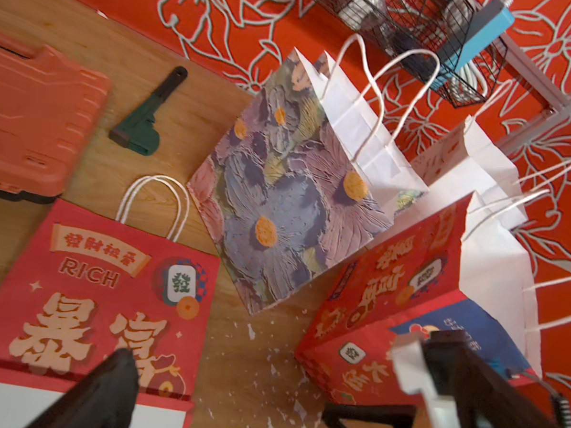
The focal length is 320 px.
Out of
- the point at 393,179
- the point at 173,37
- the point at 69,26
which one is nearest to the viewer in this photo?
the point at 393,179

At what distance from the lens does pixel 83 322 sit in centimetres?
35.2

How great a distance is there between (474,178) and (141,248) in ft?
1.702

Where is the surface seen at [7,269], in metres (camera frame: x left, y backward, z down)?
(0.282, -0.338, 0.051)

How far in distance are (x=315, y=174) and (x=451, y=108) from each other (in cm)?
67.0

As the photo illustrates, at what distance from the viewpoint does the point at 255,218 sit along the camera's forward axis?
411 mm

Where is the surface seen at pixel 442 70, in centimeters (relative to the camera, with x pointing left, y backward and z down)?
(-28.0, -54.6, -24.0)

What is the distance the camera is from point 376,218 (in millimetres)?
292

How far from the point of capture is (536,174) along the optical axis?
828mm

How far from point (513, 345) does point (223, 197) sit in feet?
1.171

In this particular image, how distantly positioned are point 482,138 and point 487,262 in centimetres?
30.8

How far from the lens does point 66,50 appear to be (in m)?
0.488

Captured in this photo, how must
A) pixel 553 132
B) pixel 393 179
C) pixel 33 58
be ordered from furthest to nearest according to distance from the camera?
pixel 553 132 > pixel 33 58 > pixel 393 179

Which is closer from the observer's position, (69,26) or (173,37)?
(69,26)

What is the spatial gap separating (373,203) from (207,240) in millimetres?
279

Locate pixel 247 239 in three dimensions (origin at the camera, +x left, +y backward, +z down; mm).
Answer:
(50, -430, 29)

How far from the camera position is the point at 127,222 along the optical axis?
42.8 centimetres

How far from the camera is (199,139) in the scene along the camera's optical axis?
560 millimetres

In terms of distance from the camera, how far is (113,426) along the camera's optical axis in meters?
0.095

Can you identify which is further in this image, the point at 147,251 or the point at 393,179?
the point at 147,251

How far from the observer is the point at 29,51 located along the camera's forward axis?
406mm

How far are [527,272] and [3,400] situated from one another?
0.579m

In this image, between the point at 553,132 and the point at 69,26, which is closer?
the point at 69,26
